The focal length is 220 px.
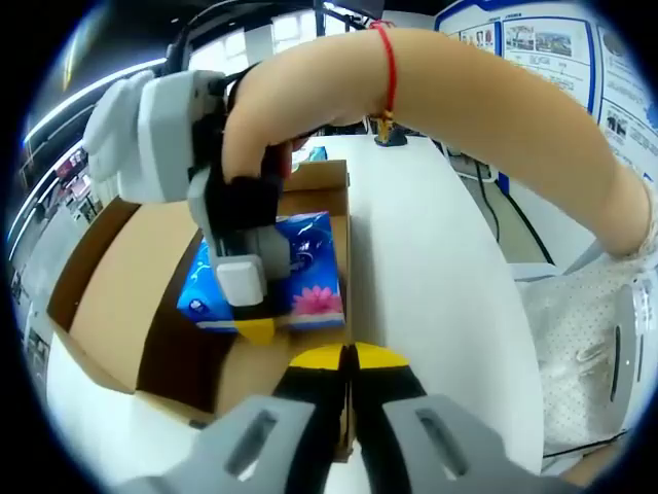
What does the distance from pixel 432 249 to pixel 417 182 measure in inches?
6.96

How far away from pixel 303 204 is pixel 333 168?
6.3 centimetres

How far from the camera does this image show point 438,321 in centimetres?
19.4

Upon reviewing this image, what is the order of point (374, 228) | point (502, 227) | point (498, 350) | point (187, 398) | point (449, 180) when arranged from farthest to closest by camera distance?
1. point (502, 227)
2. point (449, 180)
3. point (374, 228)
4. point (498, 350)
5. point (187, 398)

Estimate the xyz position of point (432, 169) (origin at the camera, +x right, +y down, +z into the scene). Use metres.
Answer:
(0.192, -0.176, 0.423)

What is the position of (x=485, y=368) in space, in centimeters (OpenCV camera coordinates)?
(13.5, 11.4, 15.1)

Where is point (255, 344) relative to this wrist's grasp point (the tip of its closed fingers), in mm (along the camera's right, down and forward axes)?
(-75, 32, 40)

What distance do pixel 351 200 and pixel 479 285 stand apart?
23.4cm

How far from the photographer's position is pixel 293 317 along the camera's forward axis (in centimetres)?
13.4

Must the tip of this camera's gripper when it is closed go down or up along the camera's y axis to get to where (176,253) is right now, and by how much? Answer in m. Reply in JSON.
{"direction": "up", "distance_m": 0.047}

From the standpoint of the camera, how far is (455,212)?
315 mm

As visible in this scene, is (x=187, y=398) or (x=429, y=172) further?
(x=429, y=172)

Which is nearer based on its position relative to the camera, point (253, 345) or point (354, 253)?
point (253, 345)

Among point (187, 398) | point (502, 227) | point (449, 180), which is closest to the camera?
point (187, 398)

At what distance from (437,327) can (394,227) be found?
0.499ft

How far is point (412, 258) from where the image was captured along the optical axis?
25.4 centimetres

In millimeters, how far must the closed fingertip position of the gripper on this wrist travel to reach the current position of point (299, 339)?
65

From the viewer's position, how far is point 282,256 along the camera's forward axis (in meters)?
0.134

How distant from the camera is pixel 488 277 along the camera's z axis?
224 millimetres

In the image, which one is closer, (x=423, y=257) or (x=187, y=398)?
(x=187, y=398)

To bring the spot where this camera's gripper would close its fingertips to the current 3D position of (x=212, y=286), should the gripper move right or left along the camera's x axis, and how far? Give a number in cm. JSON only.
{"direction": "left", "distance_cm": 9.7}

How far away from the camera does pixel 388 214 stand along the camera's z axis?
317mm

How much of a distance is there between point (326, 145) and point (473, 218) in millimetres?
436

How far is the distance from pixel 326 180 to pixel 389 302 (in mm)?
172

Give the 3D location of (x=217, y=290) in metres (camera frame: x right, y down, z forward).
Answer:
(-0.093, 0.030, 0.137)

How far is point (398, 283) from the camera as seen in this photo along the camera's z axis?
231 mm

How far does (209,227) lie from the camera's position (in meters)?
0.096
